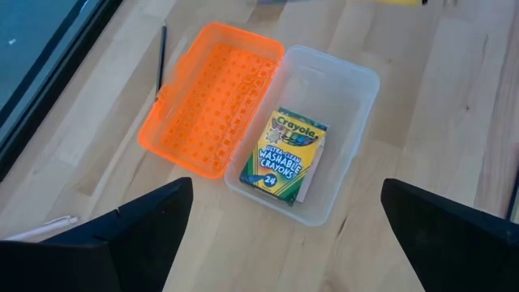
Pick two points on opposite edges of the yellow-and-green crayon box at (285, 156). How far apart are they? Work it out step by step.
Real size ≈ 10.6 cm
Edge pixels: (268, 193), (304, 117)
Size in pixels = √((304 − 268)² + (193 − 117)²) = 84 px
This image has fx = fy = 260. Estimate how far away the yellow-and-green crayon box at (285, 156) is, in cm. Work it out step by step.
Distance = focal length × real size / size in pixels = 260 × 10.6 / 84 = 32.8 cm
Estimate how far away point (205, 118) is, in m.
0.38
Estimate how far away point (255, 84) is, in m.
0.39
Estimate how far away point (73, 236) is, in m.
0.06
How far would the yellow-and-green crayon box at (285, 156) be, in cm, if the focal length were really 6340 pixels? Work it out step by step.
Distance = focal length × real size / size in pixels = 6340 × 10.6 / 84 = 800.0 cm
